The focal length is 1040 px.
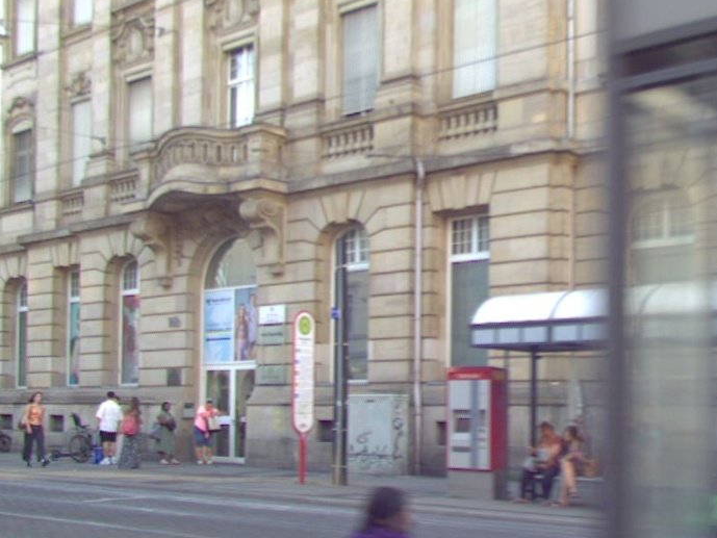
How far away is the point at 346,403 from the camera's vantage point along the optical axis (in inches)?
756

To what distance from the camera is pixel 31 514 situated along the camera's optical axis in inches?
578

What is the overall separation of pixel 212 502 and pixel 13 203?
2218 cm

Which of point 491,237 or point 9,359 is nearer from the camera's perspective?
point 491,237

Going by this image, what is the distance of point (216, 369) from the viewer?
87.7 ft

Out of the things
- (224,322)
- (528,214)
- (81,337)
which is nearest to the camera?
(528,214)

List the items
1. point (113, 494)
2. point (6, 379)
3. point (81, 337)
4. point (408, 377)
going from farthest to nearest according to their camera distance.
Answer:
1. point (6, 379)
2. point (81, 337)
3. point (408, 377)
4. point (113, 494)

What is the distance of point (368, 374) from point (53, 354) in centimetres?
1344

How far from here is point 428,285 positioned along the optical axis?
21.8 meters

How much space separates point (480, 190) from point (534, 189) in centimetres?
130

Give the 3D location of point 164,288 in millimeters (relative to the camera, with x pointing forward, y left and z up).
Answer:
(27685, 4907, -548)

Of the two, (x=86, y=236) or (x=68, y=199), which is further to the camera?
(x=68, y=199)

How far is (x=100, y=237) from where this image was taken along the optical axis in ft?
98.8

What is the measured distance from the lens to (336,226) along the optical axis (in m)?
23.6

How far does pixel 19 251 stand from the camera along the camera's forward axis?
113ft

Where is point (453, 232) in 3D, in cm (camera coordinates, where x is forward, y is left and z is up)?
(2216, -204, 73)

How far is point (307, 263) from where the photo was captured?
24.2m

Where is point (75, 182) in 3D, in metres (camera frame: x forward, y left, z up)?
(32.82, 8.35, 2.41)

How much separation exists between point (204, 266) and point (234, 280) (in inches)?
112

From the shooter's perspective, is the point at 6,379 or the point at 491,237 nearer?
the point at 491,237

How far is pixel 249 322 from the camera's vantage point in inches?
1028

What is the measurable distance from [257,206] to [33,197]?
43.3 feet

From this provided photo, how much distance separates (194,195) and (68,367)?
985 cm
